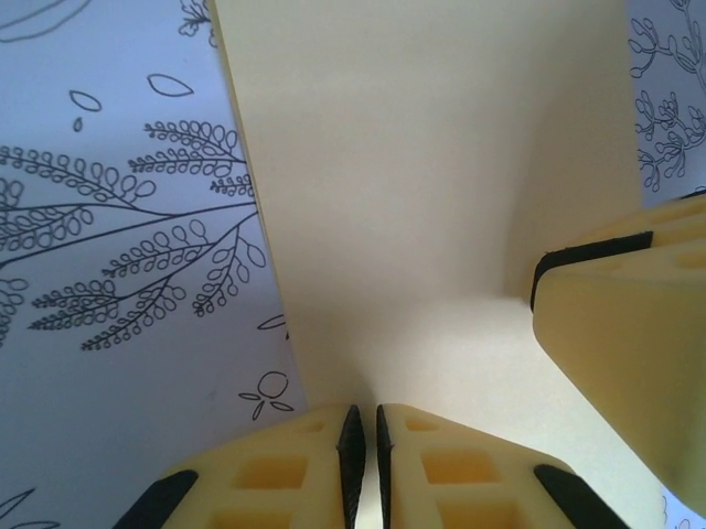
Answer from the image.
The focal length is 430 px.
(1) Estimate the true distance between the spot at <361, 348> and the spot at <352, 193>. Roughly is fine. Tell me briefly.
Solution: Around 3 centimetres.
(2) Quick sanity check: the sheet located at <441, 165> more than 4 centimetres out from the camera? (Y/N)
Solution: Y.
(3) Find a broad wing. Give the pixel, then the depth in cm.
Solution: This image doesn't seem to have a broad wing in it.
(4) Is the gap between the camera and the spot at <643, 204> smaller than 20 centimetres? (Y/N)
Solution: Y.
